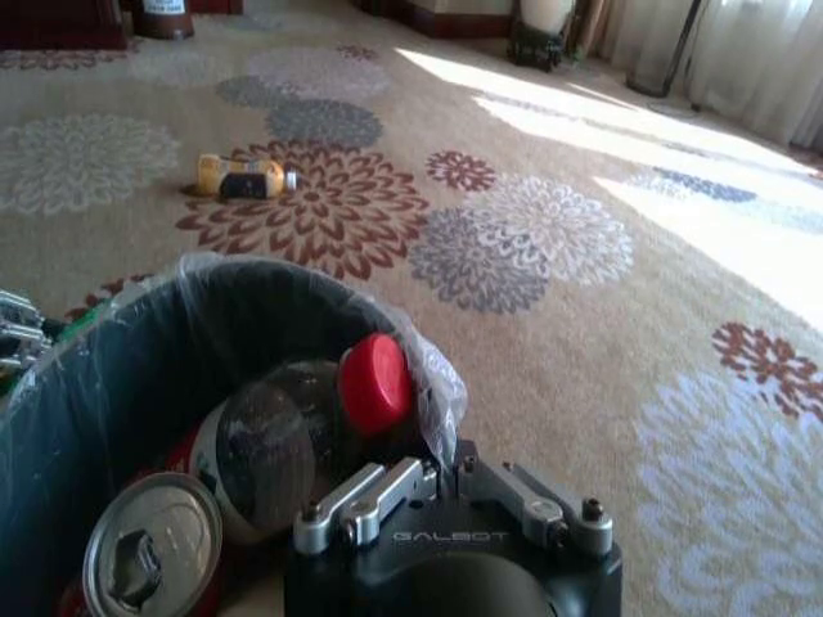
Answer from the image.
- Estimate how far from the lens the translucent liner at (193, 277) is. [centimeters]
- around 22 centimeters
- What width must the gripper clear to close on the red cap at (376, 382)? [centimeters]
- around 3 centimeters
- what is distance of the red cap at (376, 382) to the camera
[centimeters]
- around 16 centimeters
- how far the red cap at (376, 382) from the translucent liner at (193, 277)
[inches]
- around 5 inches
